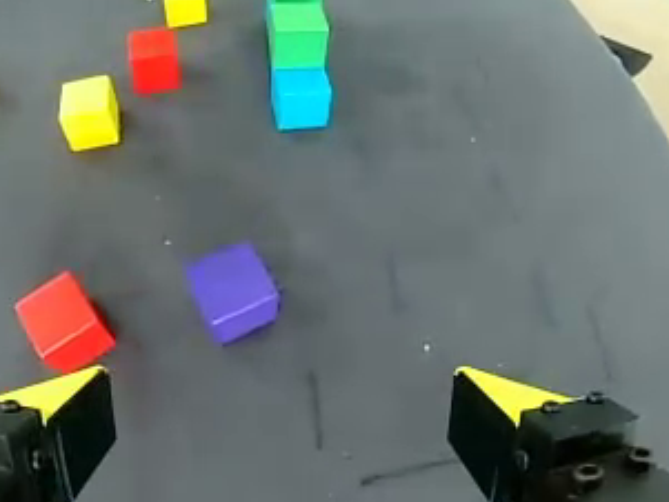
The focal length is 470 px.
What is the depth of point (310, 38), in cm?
24.8
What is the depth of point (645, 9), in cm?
219.9
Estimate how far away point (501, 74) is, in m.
0.330
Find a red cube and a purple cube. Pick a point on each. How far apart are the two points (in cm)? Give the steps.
Red cube: at (65, 327), depth ≈ 17.1 cm
Purple cube: at (232, 287), depth ≈ 18.8 cm
Offset across the image ≈ 7.0 cm
Depth offset = 18.8 - 17.1 = 1.7 cm
Straight-line distance = √(offset across the image² + depth offset²) = √(7.0² + 1.7²) = 7.2 cm
